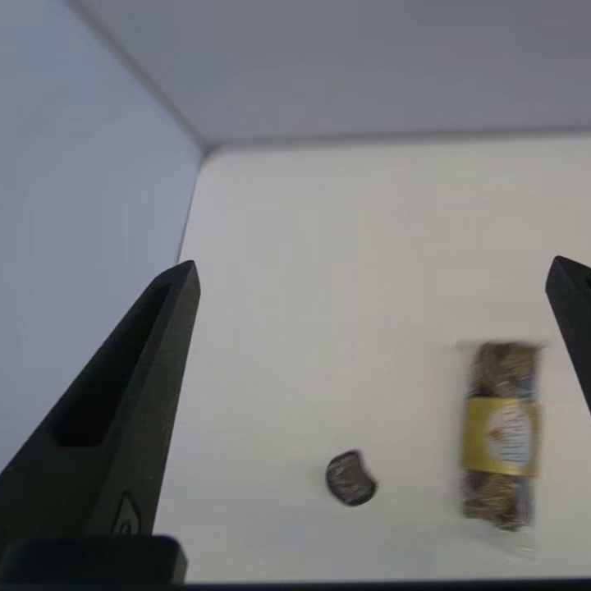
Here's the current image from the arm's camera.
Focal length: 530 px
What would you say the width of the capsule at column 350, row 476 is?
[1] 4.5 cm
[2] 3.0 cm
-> 2
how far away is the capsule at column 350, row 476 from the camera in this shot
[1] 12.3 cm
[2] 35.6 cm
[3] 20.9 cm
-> 2
